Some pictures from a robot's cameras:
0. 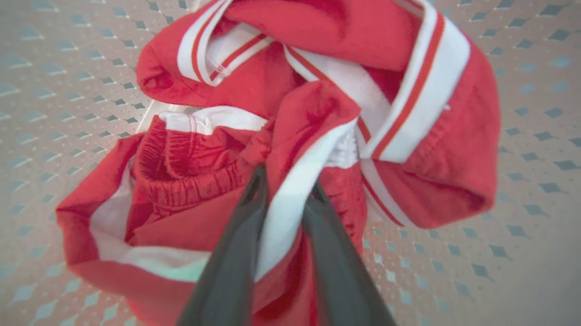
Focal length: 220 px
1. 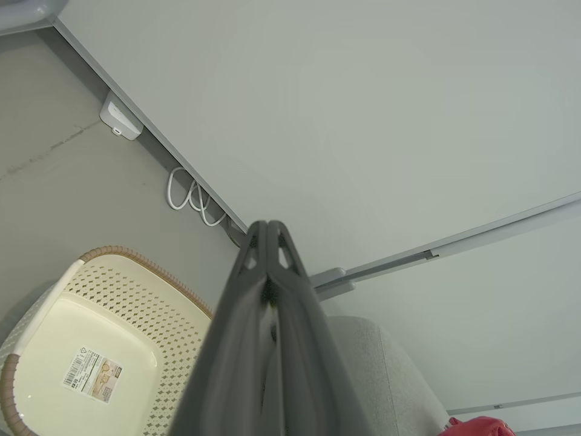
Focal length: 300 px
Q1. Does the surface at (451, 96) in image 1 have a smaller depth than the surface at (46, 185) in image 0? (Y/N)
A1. N

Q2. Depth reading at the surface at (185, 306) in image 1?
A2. About 48.2 cm

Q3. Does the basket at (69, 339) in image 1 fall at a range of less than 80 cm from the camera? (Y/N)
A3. Y

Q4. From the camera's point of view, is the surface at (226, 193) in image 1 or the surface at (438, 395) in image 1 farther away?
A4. The surface at (438, 395) in image 1

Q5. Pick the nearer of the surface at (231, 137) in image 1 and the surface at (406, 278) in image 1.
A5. The surface at (231, 137) in image 1

